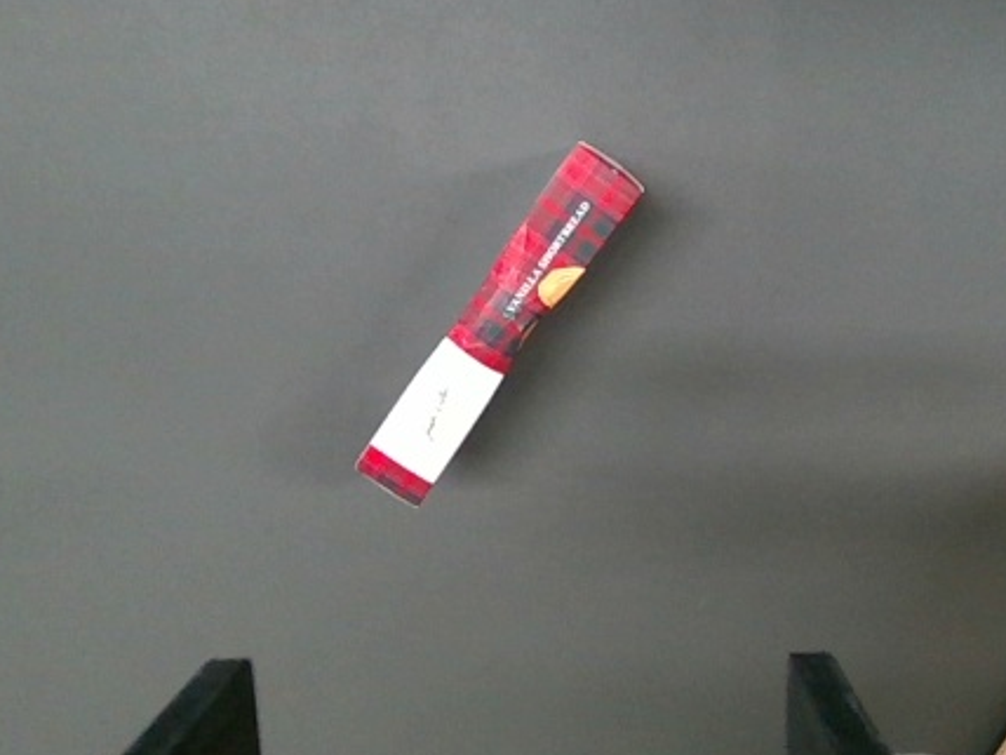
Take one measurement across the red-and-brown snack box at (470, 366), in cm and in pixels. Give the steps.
True size ≈ 21.7 cm
Opposite edges: (386, 488), (615, 160)
Size in the image = √((615 - 386)² + (488 - 160)²) = 400 px
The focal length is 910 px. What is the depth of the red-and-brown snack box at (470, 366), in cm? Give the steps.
Depth = focal length · true size / size in the image = 910 · 21.7 / 400 = 49.4 cm
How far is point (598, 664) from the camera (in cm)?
61.6
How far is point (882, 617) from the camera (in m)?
0.615
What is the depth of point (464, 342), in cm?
48.0
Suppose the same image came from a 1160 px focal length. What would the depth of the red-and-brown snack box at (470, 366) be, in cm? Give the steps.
Depth = focal length · true size / size in the image = 1160 · 21.7 / 400 = 62.9 cm
